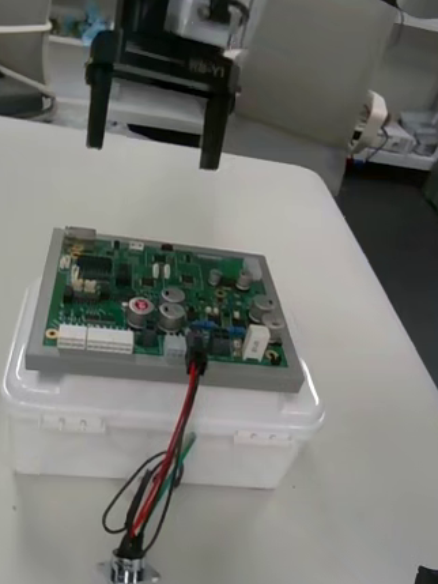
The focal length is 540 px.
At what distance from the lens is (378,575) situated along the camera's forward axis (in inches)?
16.84

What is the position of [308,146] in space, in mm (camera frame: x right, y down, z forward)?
(316, -517, 1993)

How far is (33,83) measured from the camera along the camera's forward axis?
1719 millimetres

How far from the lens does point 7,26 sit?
5.515 ft

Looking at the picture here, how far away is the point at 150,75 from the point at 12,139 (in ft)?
1.965

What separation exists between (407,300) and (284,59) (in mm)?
969

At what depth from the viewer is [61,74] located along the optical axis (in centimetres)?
237.2

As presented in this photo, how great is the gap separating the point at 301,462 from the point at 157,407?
20.0 centimetres

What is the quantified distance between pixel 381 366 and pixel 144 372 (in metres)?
0.394

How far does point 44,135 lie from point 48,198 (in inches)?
9.15

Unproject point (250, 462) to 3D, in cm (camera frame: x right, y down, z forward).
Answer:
(2.6, 14.0, 43.0)

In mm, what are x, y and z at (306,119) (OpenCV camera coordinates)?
(302, -595, 1938)

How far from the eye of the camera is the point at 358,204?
2.667 meters

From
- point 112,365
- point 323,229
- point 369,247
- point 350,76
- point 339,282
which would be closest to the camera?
point 112,365

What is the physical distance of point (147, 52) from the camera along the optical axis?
0.407 meters

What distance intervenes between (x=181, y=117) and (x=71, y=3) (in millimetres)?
681

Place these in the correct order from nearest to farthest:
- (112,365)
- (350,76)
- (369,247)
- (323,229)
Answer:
(112,365) → (323,229) → (350,76) → (369,247)

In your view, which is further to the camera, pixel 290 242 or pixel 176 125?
pixel 176 125

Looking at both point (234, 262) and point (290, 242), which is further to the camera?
point (290, 242)

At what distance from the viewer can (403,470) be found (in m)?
0.530

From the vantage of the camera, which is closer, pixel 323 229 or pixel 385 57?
pixel 323 229

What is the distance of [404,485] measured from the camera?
0.515 metres

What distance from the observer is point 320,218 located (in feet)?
3.147
